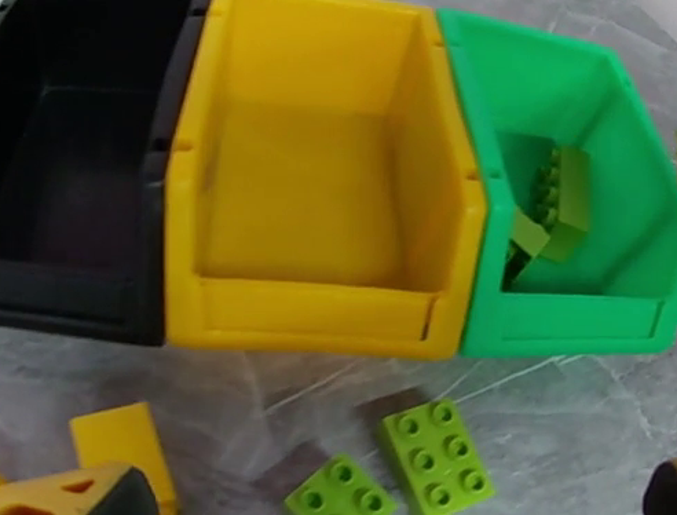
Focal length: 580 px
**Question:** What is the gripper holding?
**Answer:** The gripper doesn't appear to be holding anything.

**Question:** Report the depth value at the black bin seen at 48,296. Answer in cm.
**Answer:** 21.1

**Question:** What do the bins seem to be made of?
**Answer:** Plastic

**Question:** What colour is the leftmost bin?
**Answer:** Black

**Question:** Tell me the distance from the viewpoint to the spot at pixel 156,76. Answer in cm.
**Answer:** 31.7

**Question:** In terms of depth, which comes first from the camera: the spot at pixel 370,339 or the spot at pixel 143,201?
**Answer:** spot at pixel 143,201

